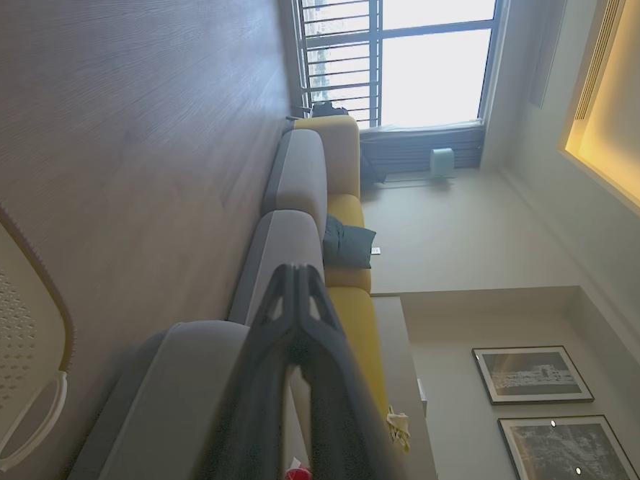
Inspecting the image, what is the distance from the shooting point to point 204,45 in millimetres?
1336

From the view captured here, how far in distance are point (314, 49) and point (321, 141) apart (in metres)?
1.508

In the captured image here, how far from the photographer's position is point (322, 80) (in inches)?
152.93

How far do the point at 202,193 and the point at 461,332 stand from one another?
2342mm

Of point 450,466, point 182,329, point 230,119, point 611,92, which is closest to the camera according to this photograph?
point 182,329

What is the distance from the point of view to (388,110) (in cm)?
412.4

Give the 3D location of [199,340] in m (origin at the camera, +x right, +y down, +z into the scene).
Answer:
(-0.244, 0.203, 0.707)

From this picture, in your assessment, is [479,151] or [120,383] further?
[479,151]

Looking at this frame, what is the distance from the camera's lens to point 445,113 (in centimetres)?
418.8

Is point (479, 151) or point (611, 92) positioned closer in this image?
point (611, 92)

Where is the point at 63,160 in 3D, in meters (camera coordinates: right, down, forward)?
(-0.465, -0.145, 0.610)

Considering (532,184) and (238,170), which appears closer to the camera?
(238,170)

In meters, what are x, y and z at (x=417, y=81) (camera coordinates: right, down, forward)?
(1.090, -1.789, 3.960)

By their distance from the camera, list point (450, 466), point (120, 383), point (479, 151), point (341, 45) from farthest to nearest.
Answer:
point (479, 151) > point (341, 45) > point (450, 466) > point (120, 383)

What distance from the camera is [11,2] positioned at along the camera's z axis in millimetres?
506

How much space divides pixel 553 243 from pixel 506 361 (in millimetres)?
1286

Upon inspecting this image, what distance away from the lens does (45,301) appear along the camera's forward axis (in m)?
0.401

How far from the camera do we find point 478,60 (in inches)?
153.08

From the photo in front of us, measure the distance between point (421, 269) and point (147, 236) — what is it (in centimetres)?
237.9

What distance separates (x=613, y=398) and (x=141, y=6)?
127.84 inches

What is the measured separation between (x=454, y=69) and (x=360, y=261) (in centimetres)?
289.2

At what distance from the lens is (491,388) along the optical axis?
7.988 feet

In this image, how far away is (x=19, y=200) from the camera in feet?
1.688
